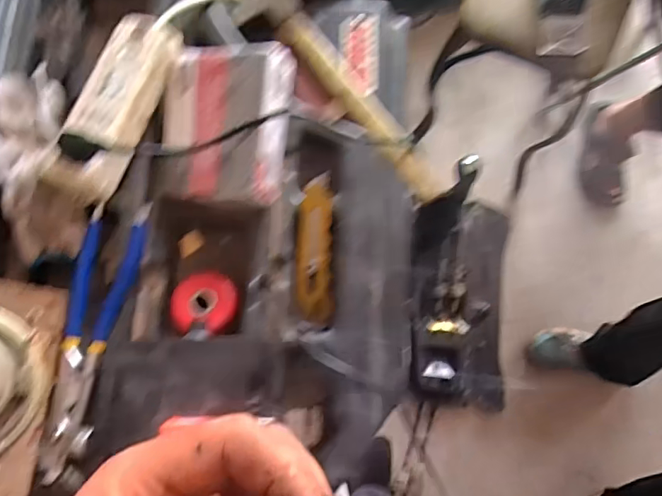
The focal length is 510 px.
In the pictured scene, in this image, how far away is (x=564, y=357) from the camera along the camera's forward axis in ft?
3.907

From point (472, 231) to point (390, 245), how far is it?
783 mm

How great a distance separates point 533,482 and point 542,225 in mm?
618

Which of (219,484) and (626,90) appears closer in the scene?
(219,484)

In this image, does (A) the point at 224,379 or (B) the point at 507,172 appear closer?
(A) the point at 224,379

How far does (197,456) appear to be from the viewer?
0.161 m

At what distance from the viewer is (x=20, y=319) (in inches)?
16.52

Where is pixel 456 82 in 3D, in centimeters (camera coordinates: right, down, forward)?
(33.2, -43.9, 135.5)

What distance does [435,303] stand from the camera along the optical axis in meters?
1.239

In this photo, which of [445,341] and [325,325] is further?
[445,341]

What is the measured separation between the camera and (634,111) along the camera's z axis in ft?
3.995

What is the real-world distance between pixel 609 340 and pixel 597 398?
0.227m

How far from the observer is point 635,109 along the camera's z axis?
4.001ft

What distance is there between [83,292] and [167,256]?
0.082 metres

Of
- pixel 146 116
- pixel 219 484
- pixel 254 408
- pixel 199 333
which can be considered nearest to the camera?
pixel 219 484

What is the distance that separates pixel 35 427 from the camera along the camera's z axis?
16.13 inches

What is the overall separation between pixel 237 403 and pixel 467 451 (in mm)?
1008

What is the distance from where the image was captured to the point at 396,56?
634mm

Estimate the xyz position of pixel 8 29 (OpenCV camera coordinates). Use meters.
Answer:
(-0.306, -0.208, 0.474)

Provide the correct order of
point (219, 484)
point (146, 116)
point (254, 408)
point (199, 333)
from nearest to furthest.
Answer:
point (219, 484), point (254, 408), point (199, 333), point (146, 116)

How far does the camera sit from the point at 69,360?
427 mm

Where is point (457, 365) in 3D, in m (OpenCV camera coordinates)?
(0.303, 0.283, 1.230)

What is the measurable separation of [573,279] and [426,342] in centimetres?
38.9
